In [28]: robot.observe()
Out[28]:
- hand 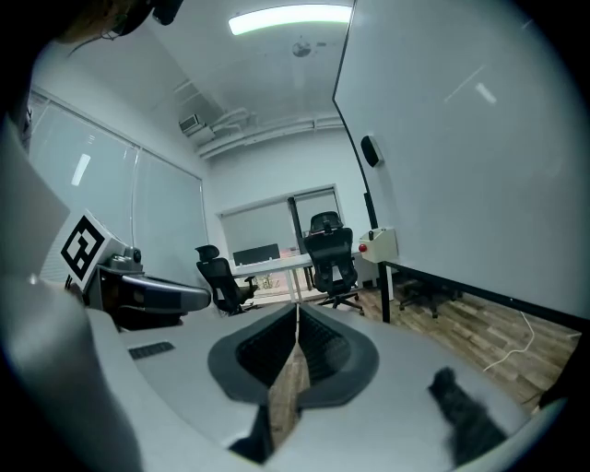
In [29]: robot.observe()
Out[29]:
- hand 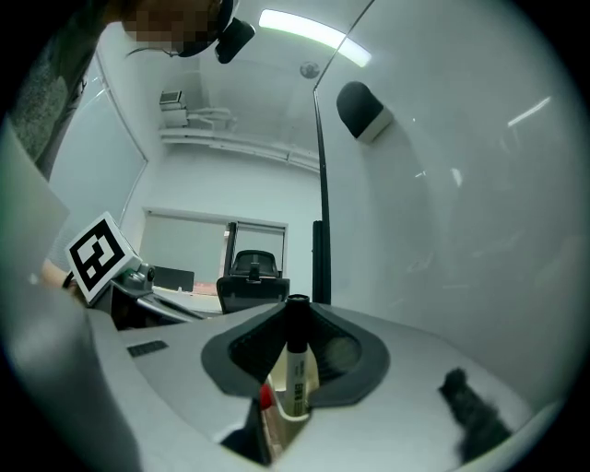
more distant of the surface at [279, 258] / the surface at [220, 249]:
the surface at [279, 258]
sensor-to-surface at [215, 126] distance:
1.6m
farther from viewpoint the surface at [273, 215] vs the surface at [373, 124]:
the surface at [273, 215]
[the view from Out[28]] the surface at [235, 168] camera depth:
2.3m
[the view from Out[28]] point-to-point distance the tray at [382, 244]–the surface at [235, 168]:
2.7m
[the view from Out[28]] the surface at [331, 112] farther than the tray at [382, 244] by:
1.4m
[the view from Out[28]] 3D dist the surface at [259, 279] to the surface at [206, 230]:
1.4m
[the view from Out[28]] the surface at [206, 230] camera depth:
2.0m
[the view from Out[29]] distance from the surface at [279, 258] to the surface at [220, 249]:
0.8m
